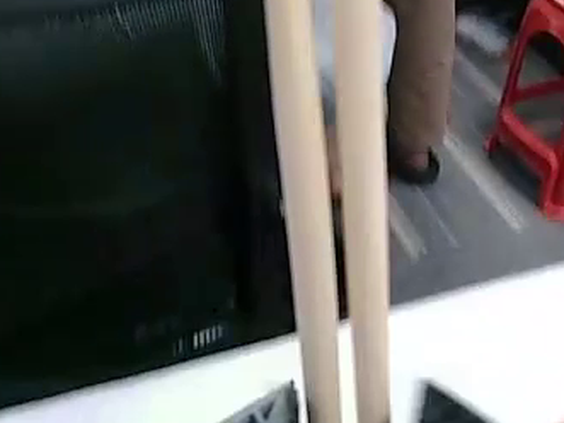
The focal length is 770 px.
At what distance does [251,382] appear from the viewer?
17.87 inches

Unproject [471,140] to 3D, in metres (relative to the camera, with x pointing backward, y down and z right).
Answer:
(-1.947, -0.180, 0.481)

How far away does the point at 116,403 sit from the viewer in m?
0.455

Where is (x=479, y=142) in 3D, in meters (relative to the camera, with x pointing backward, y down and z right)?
(-1.942, -0.176, 0.502)

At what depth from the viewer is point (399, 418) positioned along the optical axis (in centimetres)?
41.7

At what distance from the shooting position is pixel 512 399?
1.342 feet

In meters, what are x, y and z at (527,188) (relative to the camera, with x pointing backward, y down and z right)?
(-1.778, -0.055, 0.575)

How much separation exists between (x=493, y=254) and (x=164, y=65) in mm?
1230

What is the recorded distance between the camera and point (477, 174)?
184.0 cm

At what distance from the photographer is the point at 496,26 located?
2.374 metres

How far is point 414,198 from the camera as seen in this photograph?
1803 mm

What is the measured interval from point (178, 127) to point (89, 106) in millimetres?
61

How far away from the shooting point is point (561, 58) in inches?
81.83

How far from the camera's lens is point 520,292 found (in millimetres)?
472
